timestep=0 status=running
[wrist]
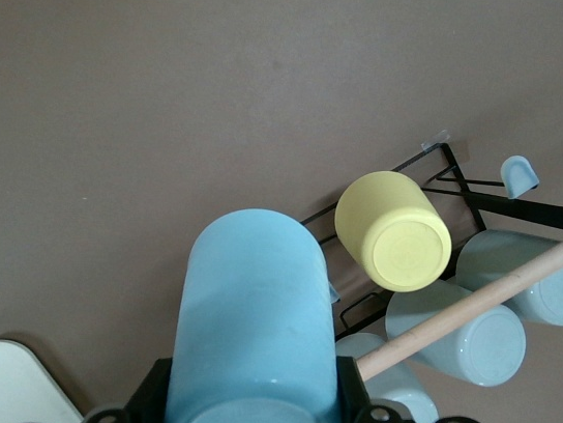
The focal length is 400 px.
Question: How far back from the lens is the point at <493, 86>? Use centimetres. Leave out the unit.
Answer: 40.9

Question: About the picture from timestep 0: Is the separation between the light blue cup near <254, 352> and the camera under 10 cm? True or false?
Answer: False.

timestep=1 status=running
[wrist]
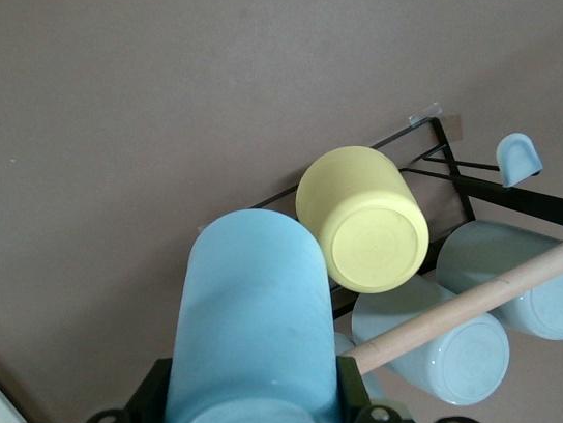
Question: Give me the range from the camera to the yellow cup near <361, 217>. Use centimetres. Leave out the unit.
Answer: 19.7

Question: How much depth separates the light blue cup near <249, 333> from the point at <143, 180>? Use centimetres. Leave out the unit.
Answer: 20.7

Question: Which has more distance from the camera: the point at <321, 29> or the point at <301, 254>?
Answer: point at <321, 29>

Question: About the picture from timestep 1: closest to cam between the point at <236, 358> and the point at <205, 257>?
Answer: point at <236, 358>

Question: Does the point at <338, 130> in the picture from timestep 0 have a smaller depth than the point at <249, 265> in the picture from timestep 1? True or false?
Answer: False.

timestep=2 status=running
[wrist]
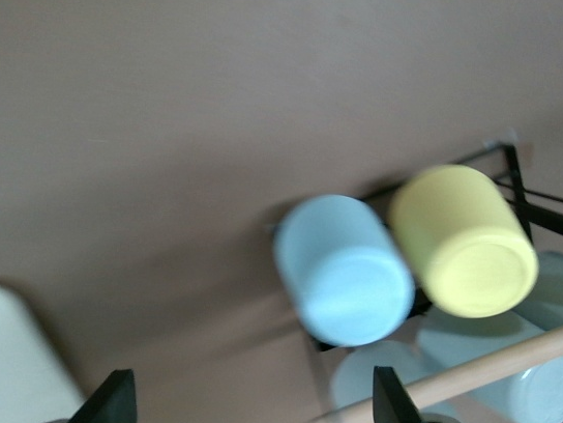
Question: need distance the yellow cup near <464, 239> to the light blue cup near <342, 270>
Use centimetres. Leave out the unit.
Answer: 6.5

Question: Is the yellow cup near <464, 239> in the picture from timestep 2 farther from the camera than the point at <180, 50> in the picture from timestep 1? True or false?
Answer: False.

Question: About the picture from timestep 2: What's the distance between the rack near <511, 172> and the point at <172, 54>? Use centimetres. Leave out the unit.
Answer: 31.6

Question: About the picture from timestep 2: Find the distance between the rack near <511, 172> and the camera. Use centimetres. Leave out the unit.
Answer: 37.0

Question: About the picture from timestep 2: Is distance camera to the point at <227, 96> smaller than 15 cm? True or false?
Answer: False.

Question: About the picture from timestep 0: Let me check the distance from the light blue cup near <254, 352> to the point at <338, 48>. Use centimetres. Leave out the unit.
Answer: 33.4

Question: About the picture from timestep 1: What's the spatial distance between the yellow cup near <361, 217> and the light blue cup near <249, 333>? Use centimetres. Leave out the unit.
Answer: 9.0

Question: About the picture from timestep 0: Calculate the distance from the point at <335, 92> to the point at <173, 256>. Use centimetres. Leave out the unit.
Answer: 22.5

